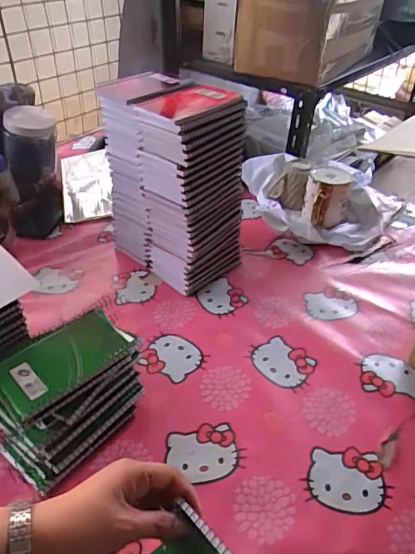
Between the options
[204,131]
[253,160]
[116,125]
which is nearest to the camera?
[204,131]

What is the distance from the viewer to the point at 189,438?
20.86 inches

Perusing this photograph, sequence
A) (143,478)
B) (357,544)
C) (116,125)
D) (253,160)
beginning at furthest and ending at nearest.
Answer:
(253,160), (116,125), (357,544), (143,478)

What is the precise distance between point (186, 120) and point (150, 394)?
342 mm

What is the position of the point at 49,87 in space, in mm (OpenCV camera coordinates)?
(-384, -460, 1084)

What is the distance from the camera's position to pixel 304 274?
758 mm

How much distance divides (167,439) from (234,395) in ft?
0.34

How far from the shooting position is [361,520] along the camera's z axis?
46.5 centimetres

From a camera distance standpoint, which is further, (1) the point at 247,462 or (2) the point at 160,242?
(2) the point at 160,242

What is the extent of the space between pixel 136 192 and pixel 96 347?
272 millimetres

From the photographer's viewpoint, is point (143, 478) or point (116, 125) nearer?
point (143, 478)

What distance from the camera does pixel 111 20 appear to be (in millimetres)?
1130

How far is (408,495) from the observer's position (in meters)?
0.48

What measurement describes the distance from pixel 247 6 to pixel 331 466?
0.98 metres

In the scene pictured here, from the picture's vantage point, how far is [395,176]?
1.56m

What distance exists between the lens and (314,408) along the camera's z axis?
1.855 ft

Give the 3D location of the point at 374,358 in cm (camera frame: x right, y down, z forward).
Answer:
(22.7, 11.0, 61.8)

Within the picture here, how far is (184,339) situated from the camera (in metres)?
0.65

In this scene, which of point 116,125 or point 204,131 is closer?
point 204,131

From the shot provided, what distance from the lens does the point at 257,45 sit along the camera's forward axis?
3.349 ft

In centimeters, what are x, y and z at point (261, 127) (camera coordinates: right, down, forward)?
(16.1, -44.2, 132.8)

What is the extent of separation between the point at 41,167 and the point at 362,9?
2.747 feet

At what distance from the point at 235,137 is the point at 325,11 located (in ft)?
1.65
